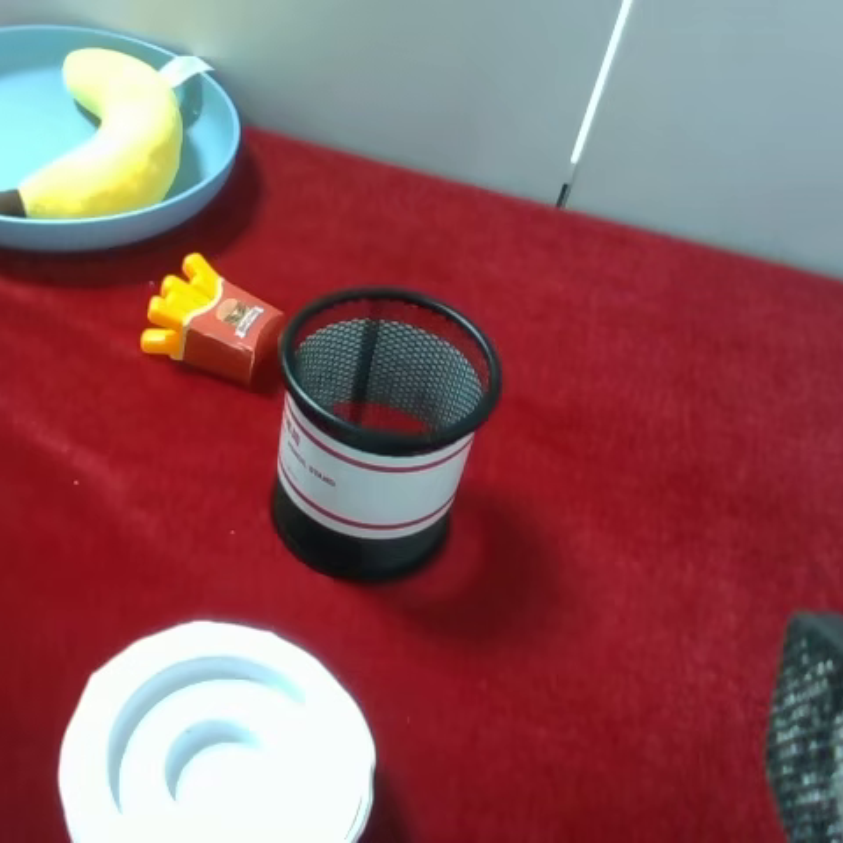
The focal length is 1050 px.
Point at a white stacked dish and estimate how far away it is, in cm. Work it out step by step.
Pixel: (218, 743)
Opposite edges: (65, 732), (369, 732)
Size in pixels = 369 − 65 = 304 px
Physical size ≈ 10.2 cm
Distance from the camera = focal length × physical size ÷ size in pixels = 1050 × 10.2 ÷ 304 = 35.2 cm
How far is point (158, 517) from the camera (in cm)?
46.7
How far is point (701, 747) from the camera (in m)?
0.420
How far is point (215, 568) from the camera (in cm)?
45.2
